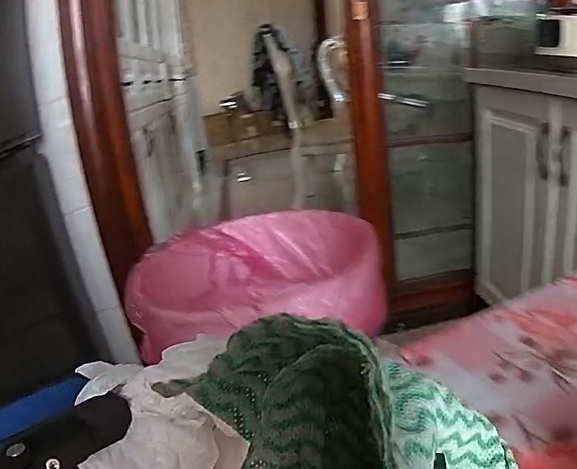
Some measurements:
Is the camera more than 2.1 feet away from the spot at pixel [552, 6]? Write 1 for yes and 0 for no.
1

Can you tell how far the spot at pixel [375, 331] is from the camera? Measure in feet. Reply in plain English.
Its depth is about 1.4 feet.

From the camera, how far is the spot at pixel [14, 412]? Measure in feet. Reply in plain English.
About 0.5 feet from the camera.

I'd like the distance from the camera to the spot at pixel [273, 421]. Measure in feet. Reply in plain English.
Close to 0.4 feet.

